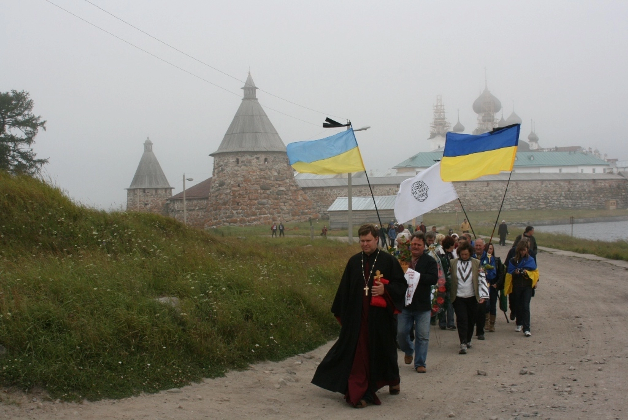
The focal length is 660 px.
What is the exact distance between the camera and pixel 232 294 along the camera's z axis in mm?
8031

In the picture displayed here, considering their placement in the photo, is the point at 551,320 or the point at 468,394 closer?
the point at 468,394

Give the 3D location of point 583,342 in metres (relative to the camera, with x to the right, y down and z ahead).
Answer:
(3.19, 1.56, 7.75)

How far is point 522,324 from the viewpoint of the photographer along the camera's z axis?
28.3ft

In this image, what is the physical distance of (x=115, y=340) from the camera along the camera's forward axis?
19.6 feet

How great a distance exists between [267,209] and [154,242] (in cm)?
3107

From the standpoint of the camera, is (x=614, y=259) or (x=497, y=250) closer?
(x=614, y=259)

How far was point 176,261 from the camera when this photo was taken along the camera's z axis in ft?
29.8

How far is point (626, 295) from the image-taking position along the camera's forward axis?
11648mm

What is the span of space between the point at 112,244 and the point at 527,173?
188 ft

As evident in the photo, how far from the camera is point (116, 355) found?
5.86 meters

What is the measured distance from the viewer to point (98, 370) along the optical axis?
558 centimetres

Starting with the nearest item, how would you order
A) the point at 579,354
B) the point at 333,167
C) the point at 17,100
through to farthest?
the point at 579,354, the point at 333,167, the point at 17,100

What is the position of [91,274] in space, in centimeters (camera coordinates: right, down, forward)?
(-249, 72, 734)

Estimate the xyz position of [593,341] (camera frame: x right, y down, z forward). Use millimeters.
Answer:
(3288, 1548, 7727)

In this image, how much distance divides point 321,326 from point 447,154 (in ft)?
11.3

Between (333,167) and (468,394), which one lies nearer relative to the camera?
(468,394)

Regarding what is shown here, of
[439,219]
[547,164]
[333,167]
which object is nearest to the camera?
[333,167]

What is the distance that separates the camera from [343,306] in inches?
228

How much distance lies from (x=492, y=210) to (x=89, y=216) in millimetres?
50447

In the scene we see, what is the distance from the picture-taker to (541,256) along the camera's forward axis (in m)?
21.6

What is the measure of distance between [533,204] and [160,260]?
54.5 m

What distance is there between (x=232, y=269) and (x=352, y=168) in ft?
8.70
